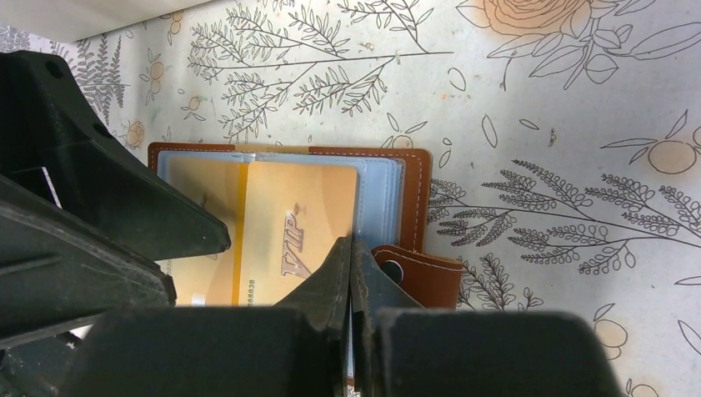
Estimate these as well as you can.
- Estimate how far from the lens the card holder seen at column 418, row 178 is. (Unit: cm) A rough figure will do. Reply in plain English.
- The scene depth at the card holder seen at column 418, row 178 is 14 cm.
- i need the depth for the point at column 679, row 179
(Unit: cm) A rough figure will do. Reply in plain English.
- The point at column 679, row 179 sits 11 cm from the camera.
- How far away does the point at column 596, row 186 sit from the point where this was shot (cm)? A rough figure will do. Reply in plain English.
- The range from the camera to the point at column 596, row 186 is 12 cm.
